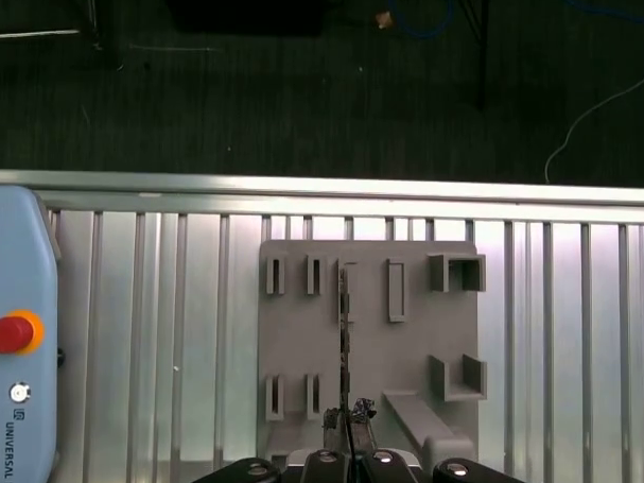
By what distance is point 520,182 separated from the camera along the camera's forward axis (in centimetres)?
128.1

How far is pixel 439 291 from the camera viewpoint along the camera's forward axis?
37.3 cm

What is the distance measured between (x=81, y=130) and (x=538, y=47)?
4.618ft

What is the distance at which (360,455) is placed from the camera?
12.5cm

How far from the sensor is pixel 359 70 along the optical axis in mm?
1265

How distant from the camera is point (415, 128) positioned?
49.73 inches

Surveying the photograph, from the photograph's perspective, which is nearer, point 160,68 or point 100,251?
point 100,251

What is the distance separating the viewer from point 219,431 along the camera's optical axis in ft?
1.266

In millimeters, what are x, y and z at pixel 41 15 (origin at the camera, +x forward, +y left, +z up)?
(1219, 815, 658)

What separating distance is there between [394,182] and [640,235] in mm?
258

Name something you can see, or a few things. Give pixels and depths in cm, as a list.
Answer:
- teach pendant [18, 342]: 32.4 cm
- grey slotted fixture [299, 352]: 38.9 cm

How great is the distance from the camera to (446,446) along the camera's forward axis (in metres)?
0.256

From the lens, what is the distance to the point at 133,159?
1.205m

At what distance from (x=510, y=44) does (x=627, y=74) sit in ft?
1.285

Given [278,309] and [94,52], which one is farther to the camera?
[94,52]

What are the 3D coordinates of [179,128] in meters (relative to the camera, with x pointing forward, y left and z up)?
(1.218, 0.412, 0.325)

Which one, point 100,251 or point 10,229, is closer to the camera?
point 10,229

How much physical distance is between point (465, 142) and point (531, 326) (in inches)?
38.17
